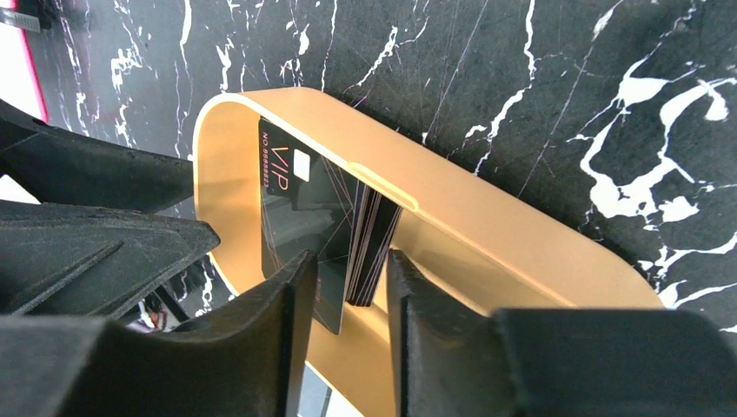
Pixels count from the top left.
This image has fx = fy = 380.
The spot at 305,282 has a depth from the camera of 11.5 centimetres.
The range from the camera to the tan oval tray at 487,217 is 10.3 centimetres.
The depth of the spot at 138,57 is 25.9 centimetres.
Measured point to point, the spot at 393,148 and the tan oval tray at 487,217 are 4.0 centimetres apart.
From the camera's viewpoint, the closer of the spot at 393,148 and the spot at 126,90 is the spot at 393,148.
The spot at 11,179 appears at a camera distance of 17.9 centimetres.
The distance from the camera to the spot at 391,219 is 15.0 centimetres.
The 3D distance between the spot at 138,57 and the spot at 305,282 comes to 24.0 centimetres.
